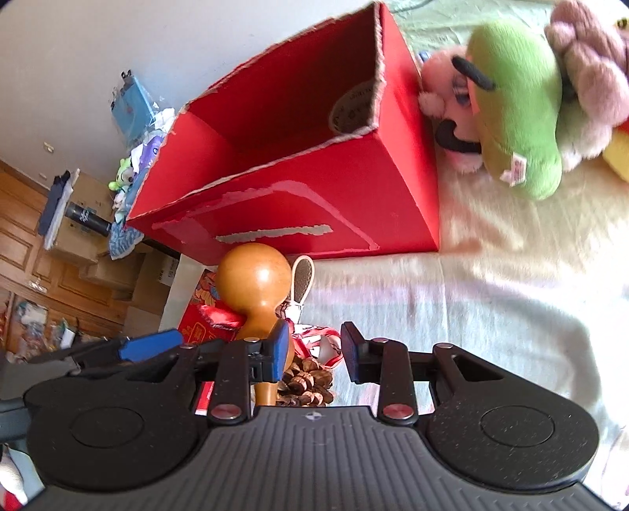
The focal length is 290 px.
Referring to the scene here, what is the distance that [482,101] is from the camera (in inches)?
5.35

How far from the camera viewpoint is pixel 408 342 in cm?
18.2

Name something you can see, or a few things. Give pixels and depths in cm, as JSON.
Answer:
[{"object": "open red cardboard box", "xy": [314, 204], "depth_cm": 16.7}, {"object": "small brush", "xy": [301, 277], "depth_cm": 22.7}, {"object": "orange gourd", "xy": [251, 278], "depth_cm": 19.1}]

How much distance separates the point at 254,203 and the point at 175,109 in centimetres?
75.1

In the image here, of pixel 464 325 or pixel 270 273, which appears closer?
pixel 464 325

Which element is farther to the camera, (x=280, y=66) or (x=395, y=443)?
(x=280, y=66)

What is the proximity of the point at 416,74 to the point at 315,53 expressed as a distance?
0.320 ft

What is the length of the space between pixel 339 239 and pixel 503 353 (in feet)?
0.448

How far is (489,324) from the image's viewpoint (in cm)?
15.5

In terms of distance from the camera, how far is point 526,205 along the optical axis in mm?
171

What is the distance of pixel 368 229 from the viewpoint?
18.7 centimetres

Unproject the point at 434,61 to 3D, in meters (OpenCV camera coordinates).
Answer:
(0.097, -0.152, 0.186)

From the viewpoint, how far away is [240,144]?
1.204ft

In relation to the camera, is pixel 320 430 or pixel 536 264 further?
pixel 536 264

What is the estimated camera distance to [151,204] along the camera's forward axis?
270mm

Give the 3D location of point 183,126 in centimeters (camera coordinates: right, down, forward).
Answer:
(-16.1, -14.9, 30.6)

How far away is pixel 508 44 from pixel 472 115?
0.204 feet

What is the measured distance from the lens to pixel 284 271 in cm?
20.6
